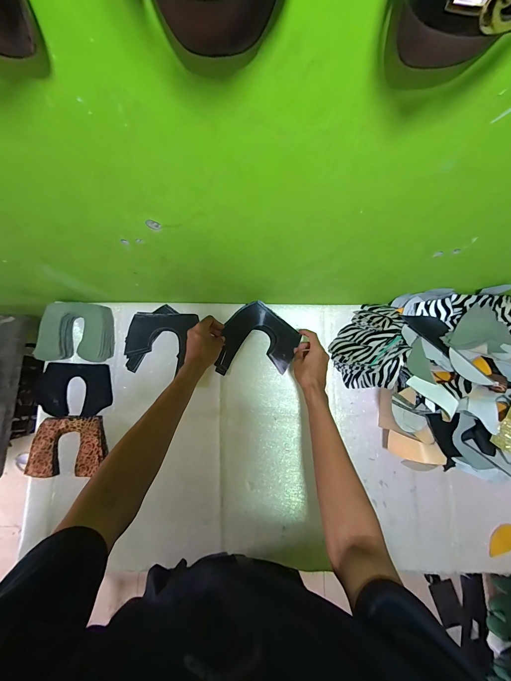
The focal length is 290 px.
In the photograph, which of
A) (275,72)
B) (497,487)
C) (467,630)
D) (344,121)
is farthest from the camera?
(467,630)

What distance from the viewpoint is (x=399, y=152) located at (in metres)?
0.291

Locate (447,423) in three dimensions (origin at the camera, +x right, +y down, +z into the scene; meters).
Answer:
(0.371, 0.161, 0.568)

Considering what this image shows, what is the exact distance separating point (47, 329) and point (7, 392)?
204mm

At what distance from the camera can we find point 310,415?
1.758 ft

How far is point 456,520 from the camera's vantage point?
0.656m

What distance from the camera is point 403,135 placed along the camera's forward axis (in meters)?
0.271

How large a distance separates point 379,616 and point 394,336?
487 mm

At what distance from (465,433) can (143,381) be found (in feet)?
2.320

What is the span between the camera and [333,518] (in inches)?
16.76

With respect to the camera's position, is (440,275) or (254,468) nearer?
(440,275)

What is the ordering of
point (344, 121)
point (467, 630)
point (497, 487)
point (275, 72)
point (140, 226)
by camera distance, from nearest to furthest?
point (275, 72) → point (344, 121) → point (140, 226) → point (497, 487) → point (467, 630)

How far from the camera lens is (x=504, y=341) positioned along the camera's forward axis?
2.131ft

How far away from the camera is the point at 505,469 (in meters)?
0.544

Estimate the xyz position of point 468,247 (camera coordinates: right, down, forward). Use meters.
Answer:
(0.340, -0.148, 0.467)

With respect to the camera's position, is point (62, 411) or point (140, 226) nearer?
point (140, 226)

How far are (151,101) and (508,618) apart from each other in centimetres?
165.9

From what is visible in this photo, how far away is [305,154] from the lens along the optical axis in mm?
289

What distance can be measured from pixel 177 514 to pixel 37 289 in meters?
0.621

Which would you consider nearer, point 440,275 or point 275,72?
point 275,72

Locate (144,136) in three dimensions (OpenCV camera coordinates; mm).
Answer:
(-105, -193, 277)

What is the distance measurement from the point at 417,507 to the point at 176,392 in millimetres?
601

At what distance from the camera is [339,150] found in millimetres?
284
